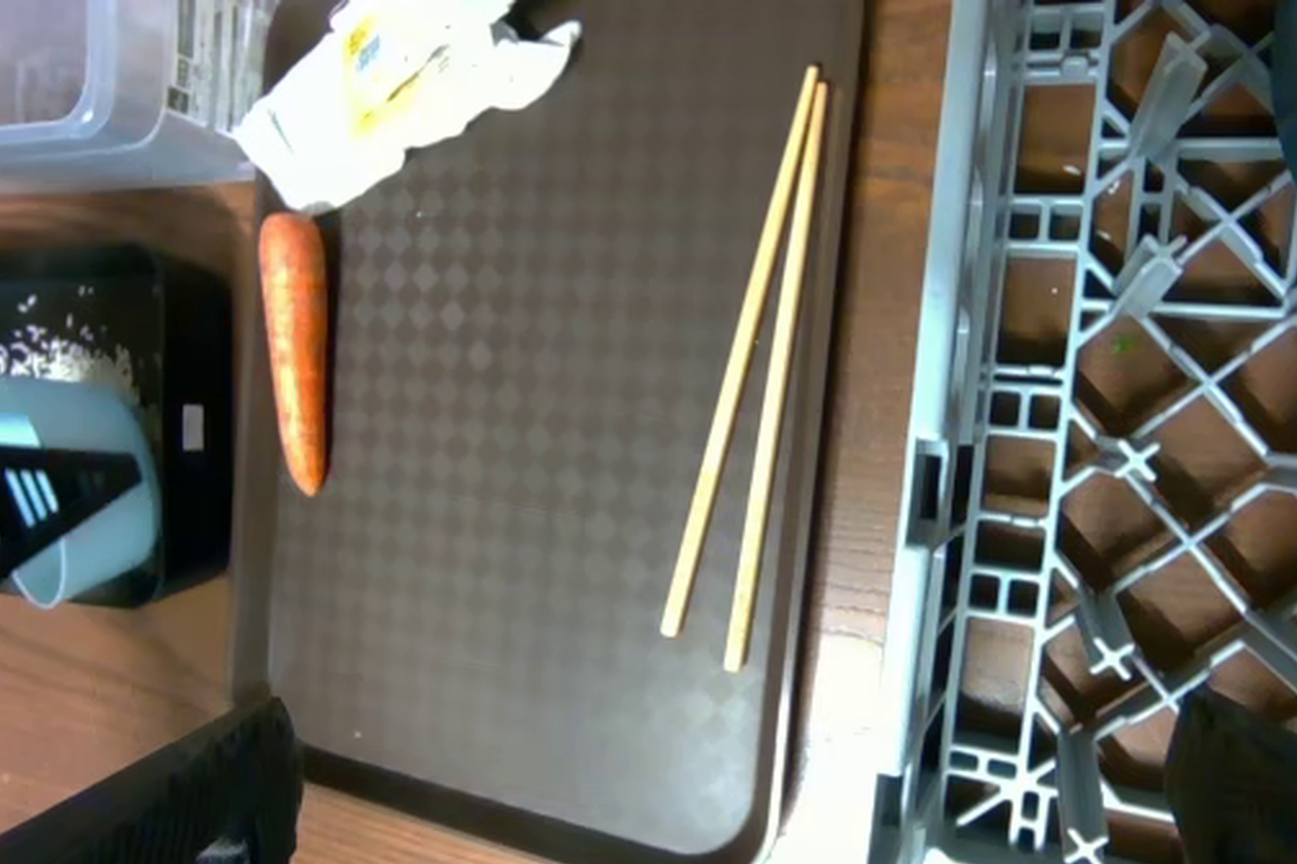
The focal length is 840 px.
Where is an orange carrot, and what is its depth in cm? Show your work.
Location: (290, 235)
Endpoints: (288, 216), (312, 494)
Span in the image = sqrt((312 - 288)^2 + (494 - 216)^2) = 279 px
True span: about 13.5 cm
Distance = focal length * true span / span in the image = 840 * 13.5 / 279 = 40.6 cm
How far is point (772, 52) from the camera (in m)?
0.339
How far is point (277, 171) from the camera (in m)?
0.409
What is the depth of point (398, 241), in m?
0.403
